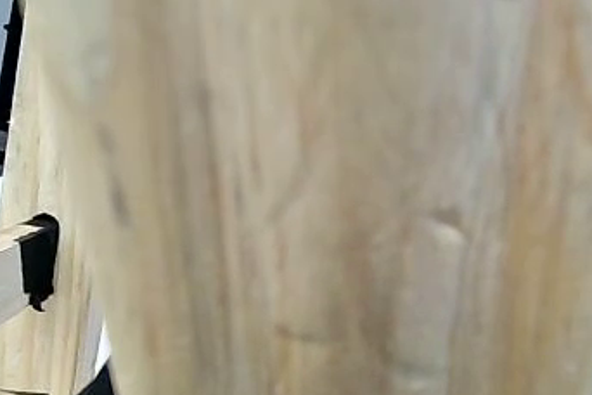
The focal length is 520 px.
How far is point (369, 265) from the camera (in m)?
0.046
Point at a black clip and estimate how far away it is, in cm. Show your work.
Position in the image: (38, 262)
Endpoints: (37, 215), (37, 310)
Apparent size = 310 - 215 = 95 px
Real size ≈ 3.4 cm
Depth = focal length · real size / apparent size = 520 · 3.4 / 95 = 18.6 cm
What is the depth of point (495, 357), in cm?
5.1
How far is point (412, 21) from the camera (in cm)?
4.0
